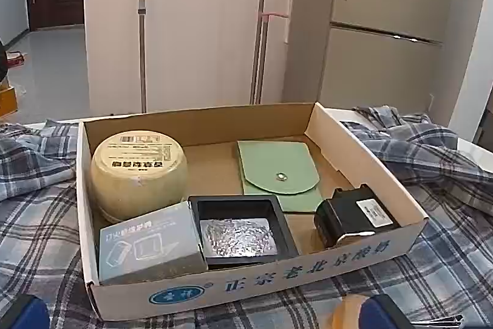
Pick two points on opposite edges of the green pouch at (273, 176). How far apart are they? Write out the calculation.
Actual size ≈ 7.3 cm
Edges: (241, 176), (319, 176)
Size in pixels = 319 - 241 = 78 px
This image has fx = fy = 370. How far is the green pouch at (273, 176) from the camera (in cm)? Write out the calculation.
Depth = focal length × actual size / size in pixels = 370 × 7.3 / 78 = 34.6 cm
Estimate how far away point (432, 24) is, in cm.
115.4
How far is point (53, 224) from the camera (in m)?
0.271
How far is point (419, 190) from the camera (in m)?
0.339
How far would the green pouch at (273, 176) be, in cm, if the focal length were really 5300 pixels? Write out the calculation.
Depth = focal length × actual size / size in pixels = 5300 × 7.3 / 78 = 496.0 cm
